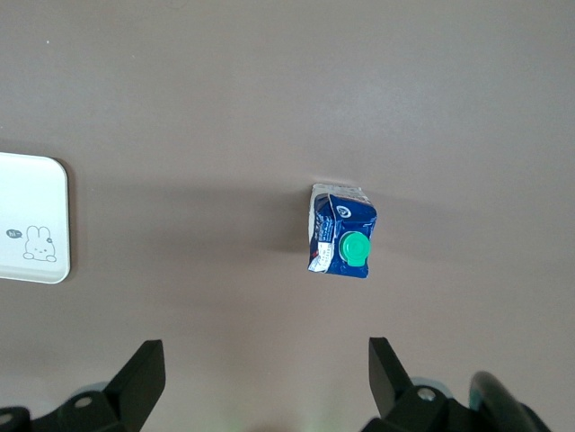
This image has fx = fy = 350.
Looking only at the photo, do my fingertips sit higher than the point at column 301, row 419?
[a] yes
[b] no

[a] yes

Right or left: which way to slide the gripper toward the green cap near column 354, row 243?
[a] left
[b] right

[b] right

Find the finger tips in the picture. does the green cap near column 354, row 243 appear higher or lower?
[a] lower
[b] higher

[b] higher

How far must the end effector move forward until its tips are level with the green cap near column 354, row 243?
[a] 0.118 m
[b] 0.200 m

[b] 0.200 m

